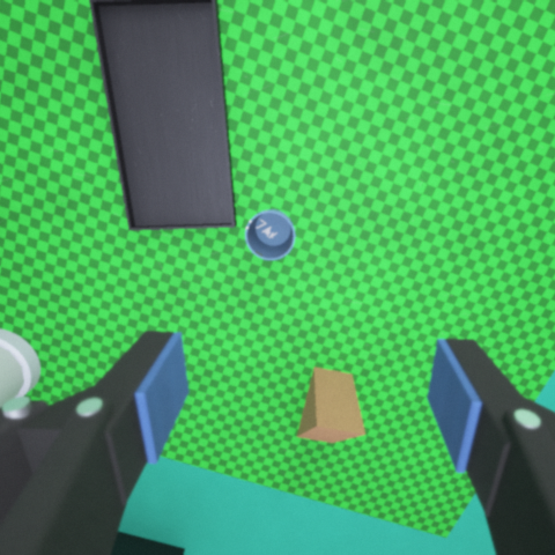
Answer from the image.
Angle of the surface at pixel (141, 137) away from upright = 90 degrees
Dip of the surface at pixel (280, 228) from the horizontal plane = 0 degrees
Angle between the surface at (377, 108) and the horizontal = 0 degrees
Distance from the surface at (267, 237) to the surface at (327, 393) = 7 in
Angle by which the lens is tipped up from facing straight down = 18 degrees
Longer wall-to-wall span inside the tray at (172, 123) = 8 in
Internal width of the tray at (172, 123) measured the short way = 4 in
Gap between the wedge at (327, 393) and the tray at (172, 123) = 7 in
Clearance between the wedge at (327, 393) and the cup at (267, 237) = 6 in
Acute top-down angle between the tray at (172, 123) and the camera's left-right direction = 87 degrees
